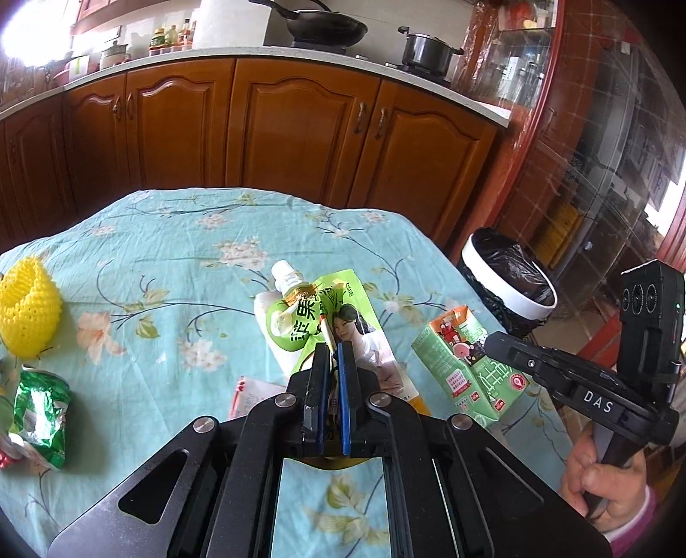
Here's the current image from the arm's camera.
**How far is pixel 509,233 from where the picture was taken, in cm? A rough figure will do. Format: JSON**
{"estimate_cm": 73}

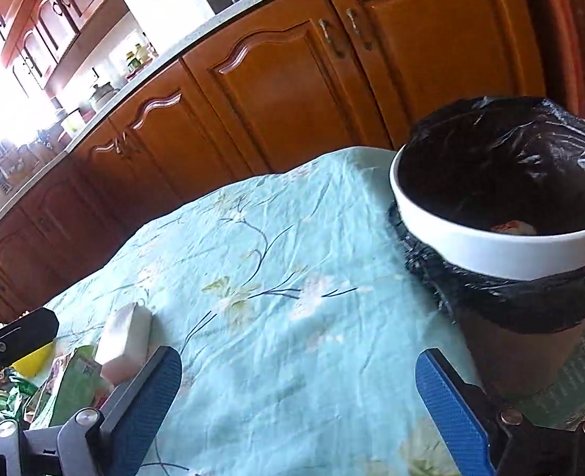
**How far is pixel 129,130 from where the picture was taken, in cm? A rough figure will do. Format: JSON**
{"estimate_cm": 106}

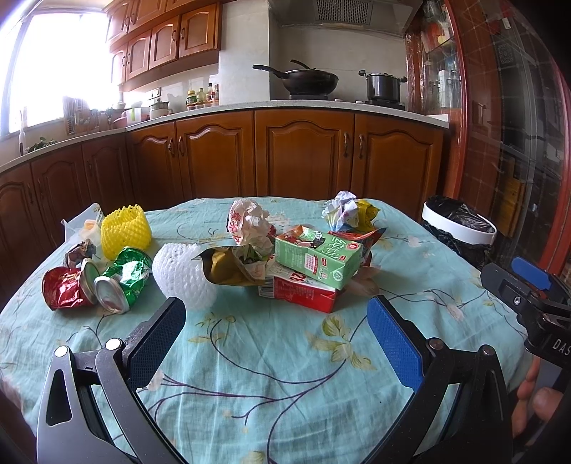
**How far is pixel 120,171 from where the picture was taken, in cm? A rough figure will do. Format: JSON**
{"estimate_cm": 113}

